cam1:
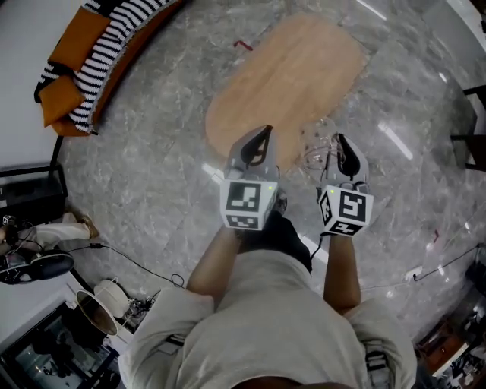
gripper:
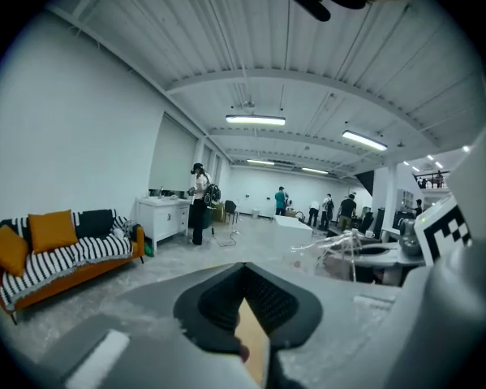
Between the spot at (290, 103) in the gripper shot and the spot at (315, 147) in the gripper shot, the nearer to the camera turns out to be the spot at (290, 103) in the gripper shot.
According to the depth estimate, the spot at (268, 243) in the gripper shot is 2.75 m from the camera.
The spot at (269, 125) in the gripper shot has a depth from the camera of 2.74 m.
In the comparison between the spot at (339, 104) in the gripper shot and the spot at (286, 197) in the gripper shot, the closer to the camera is the spot at (339, 104) in the gripper shot.
